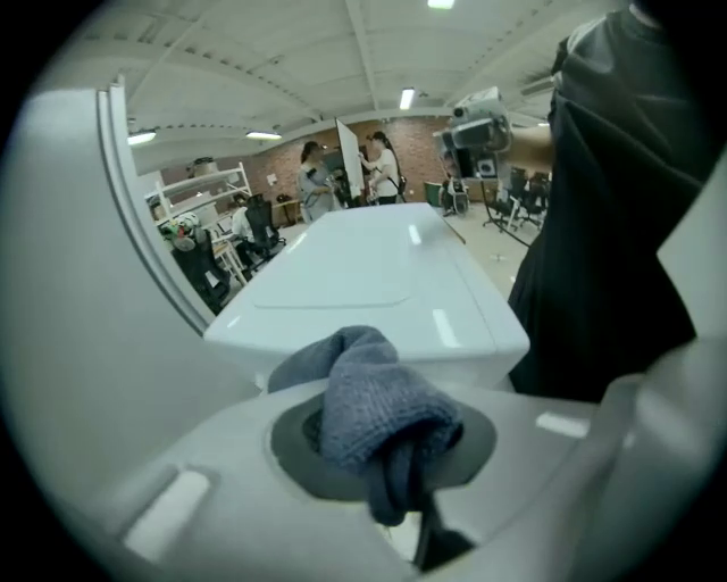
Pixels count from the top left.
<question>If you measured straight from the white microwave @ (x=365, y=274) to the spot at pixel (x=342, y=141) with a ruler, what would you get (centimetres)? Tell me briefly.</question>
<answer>Roughly 187.3 centimeters in a straight line.</answer>
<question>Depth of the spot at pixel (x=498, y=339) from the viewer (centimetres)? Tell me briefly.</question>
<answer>About 10.1 centimeters.</answer>
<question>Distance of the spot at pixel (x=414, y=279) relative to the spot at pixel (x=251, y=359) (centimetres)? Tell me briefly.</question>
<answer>About 17.8 centimeters apart.</answer>
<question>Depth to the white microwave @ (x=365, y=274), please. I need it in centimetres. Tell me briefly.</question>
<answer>About 18.6 centimeters.</answer>
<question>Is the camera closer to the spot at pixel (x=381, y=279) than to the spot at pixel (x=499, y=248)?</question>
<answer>yes</answer>
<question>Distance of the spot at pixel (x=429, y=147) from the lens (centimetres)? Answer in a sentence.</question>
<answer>I'd estimate 319.6 centimeters.</answer>
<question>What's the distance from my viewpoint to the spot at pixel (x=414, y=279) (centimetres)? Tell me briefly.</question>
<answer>Estimated at 16.7 centimeters.</answer>
